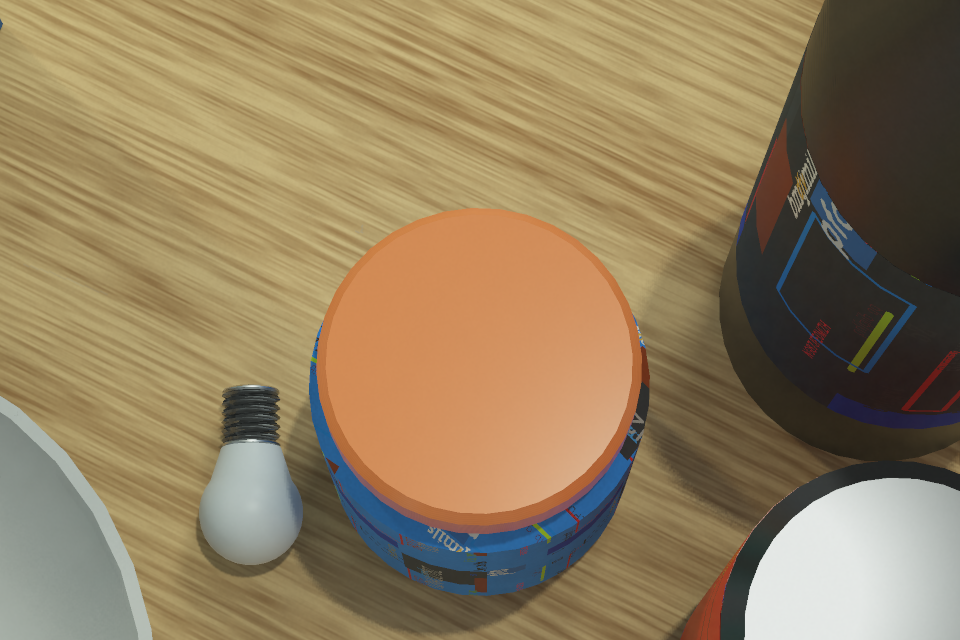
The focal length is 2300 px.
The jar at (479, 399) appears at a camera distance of 46 cm.
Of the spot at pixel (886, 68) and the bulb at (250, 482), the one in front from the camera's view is the spot at pixel (886, 68).
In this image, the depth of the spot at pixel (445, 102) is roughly 57 cm.
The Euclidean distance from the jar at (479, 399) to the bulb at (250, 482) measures 9 cm.
